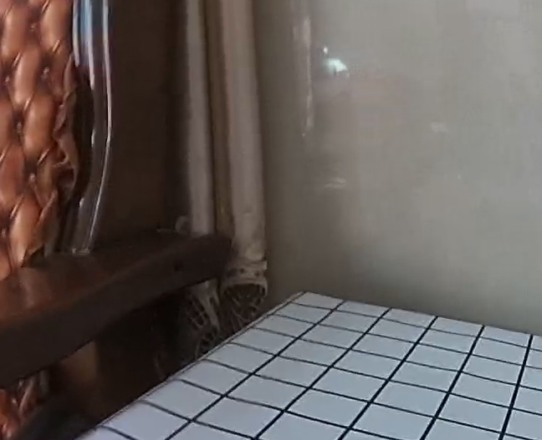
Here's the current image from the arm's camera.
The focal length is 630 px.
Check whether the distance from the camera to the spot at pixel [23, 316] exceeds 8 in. yes
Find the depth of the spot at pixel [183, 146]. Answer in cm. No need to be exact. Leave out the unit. 66
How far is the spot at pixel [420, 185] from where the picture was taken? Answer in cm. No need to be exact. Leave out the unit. 62
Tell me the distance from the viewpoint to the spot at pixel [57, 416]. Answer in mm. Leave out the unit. 525
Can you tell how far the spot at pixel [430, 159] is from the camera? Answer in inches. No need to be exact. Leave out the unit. 24
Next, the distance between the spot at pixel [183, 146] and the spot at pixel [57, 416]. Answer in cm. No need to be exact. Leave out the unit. 30
